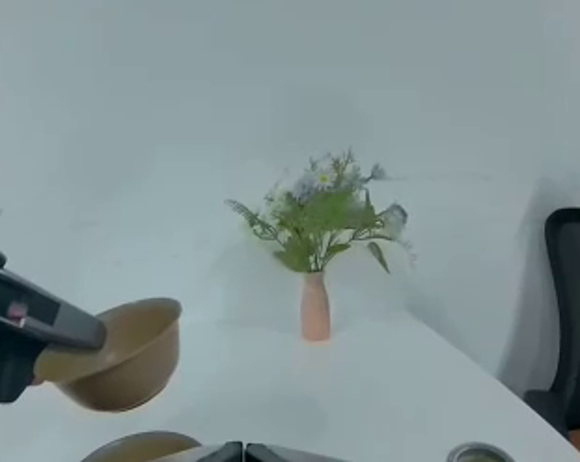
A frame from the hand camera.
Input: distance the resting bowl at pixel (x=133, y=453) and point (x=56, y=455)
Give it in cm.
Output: 16.2 cm.
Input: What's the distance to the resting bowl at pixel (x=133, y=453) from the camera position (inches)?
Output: 5.8 in.
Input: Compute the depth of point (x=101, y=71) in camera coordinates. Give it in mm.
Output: 664 mm.
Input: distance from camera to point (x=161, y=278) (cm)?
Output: 66.1 cm.
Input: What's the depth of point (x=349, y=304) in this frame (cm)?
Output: 66.1 cm.
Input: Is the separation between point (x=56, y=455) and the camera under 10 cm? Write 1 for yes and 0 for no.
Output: 0
